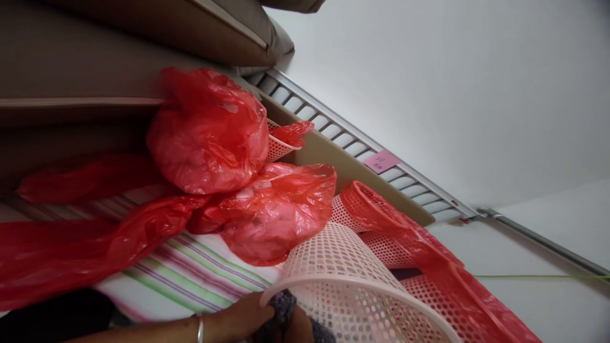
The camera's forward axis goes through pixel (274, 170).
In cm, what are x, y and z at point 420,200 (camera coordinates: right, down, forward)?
(101.0, 27.7, 103.0)

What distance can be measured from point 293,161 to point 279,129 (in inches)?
12.47

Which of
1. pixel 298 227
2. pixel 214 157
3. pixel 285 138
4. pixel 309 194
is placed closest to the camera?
pixel 214 157

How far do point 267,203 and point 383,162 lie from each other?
2.855ft

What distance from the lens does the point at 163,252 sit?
0.296 metres

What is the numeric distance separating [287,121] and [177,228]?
0.696 meters

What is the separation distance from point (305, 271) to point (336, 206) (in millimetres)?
497

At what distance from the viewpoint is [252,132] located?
1.001ft

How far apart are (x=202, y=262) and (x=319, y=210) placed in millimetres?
302

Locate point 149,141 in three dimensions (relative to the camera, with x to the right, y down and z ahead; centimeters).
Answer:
(-24.1, -7.4, 28.8)

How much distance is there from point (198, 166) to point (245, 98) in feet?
0.632

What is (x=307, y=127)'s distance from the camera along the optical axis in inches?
19.95

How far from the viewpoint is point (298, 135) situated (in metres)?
0.511

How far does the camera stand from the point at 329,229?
41.6 centimetres

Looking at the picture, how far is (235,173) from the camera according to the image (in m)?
0.303

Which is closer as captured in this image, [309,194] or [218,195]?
[218,195]

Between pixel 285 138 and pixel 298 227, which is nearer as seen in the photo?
pixel 298 227

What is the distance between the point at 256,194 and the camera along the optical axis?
1.235ft

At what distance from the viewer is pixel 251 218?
341mm

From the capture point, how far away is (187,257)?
311 millimetres

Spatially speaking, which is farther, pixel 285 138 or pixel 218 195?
pixel 285 138

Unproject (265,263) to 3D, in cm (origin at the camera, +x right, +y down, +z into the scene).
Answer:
(-2.4, 32.6, 39.5)

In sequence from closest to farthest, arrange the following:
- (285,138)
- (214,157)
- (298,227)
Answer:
(214,157), (298,227), (285,138)
